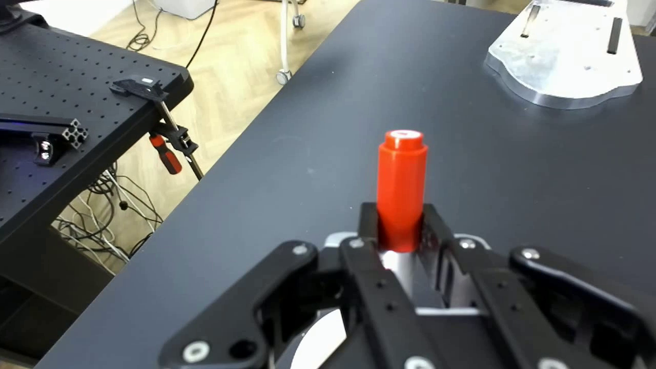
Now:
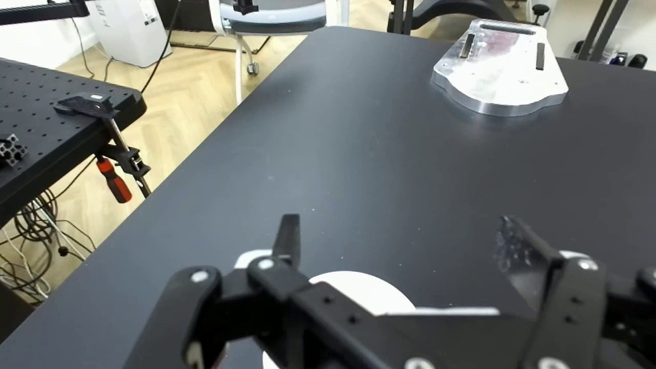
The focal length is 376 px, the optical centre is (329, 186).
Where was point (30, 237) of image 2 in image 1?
[94, 190]
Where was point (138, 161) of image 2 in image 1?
[187, 139]
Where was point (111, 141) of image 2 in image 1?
[162, 120]
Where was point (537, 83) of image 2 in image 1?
[606, 70]
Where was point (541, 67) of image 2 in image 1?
[613, 51]
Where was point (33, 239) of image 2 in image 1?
[97, 191]
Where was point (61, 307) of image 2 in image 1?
[123, 290]
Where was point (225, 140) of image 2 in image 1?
[268, 127]
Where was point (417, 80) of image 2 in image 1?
[470, 62]
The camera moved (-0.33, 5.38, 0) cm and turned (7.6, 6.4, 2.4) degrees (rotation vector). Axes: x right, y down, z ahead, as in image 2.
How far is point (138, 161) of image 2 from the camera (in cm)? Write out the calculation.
Same point in image 1: (187, 139)
Lens distortion: small
With the camera's turn undone = (187, 139) rotated by (-7.6, -6.4, -2.4) degrees = (137, 195)
Shift in y = 195 - 161 = 34 px
Pixels from centre = 195 - 186 = 9 px
Depth = (focal length * move down - pixels from centre * move ahead) / shift = (376 * 5.38 - 9 * 0) / 34 = (2022.88 - 0) / 34 = 2022.88 / 34 = 59.5 cm
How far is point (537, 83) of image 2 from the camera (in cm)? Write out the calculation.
Same point in image 1: (606, 70)
Lens distortion: small
With the camera's turn undone = (606, 70) rotated by (-7.6, -6.4, -2.4) degrees = (535, 119)
Shift in y = 119 - 83 = 36 px
Pixels from centre = 119 - 186 = -67 px
Depth = (focal length * move down - pixels from centre * move ahead) / shift = (376 * 5.38 - (-67) * 0) / 36 = (2022.88 - 0) / 36 = 2022.88 / 36 = 56.2 cm
